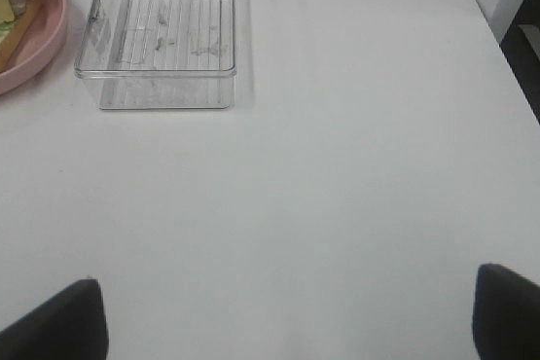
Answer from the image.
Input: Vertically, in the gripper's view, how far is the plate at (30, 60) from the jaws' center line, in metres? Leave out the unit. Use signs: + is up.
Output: +0.015
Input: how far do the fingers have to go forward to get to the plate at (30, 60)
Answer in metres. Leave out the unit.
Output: 0.342
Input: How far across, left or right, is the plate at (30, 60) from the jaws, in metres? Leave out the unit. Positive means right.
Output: -0.214
